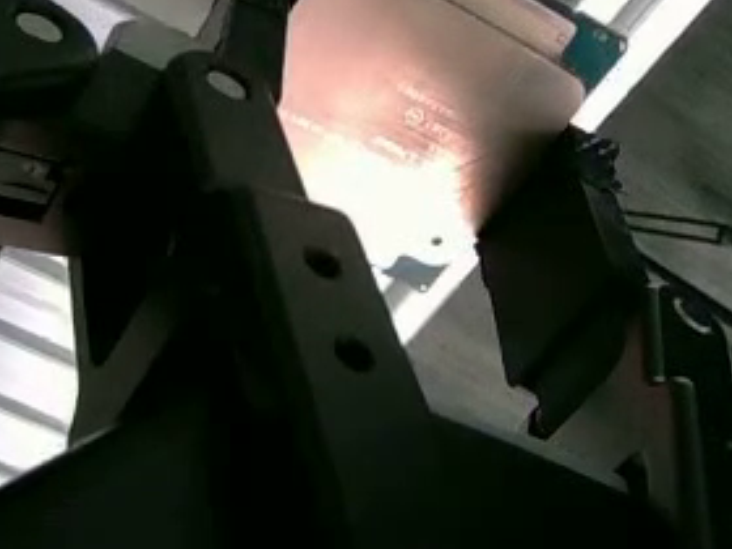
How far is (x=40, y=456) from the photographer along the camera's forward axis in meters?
0.478

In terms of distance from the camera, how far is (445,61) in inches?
5.45

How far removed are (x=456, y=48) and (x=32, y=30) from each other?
58 mm

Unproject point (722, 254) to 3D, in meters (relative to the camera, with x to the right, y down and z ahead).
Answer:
(0.472, -0.028, 1.395)

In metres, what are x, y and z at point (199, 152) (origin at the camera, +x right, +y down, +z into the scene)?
(-0.015, -0.011, 0.094)

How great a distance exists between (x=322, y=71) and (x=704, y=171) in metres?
1.361

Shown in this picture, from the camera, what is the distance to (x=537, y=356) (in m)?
0.134

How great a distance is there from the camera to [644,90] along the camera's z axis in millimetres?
1330

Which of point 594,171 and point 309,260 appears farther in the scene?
point 594,171

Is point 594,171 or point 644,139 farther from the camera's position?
point 644,139

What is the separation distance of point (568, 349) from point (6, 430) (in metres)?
0.387

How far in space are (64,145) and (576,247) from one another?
0.221 ft

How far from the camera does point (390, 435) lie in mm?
74

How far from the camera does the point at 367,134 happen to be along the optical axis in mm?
145

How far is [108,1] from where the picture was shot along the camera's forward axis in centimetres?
33.7

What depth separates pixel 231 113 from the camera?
4.01 inches

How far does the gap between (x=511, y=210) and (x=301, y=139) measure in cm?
3.3

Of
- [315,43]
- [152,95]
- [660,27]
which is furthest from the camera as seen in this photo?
[660,27]

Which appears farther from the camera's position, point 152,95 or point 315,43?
point 315,43

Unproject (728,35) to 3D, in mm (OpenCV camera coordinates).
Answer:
(450, -298, 1280)

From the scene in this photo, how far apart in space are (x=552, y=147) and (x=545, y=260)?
0.018m

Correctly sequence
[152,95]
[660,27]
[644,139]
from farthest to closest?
[644,139] → [660,27] → [152,95]

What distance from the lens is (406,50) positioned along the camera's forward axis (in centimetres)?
13.7
